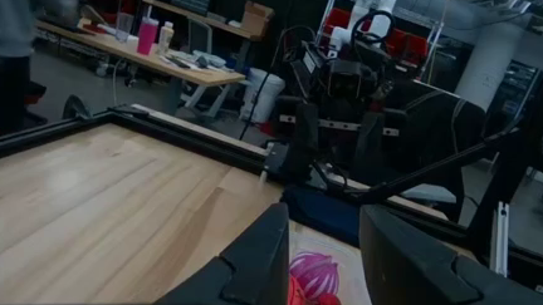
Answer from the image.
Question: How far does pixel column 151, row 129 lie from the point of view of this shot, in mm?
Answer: 793 mm

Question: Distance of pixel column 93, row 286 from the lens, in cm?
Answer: 35.8 cm

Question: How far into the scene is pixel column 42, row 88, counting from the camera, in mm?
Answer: 2647 mm

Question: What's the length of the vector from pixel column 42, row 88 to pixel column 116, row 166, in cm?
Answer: 242.3 cm

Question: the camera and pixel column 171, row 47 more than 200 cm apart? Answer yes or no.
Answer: yes

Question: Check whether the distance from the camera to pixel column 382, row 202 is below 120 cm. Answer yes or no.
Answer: yes

